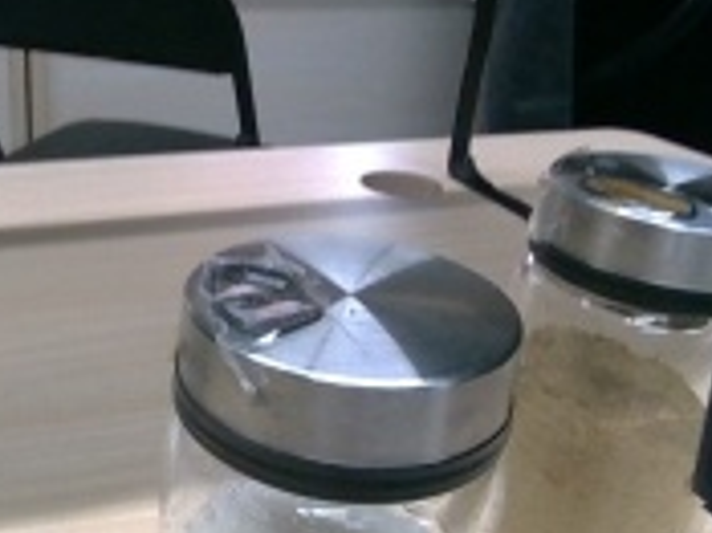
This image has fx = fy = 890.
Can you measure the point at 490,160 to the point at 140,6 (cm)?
approx. 55.2 cm
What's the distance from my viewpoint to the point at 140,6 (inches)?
approx. 41.1 in
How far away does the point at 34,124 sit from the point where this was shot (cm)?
approx. 156.8 cm
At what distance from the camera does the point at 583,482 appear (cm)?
approx. 27.2 cm
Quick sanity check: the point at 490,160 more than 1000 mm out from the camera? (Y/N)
N
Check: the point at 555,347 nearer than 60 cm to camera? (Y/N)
Y
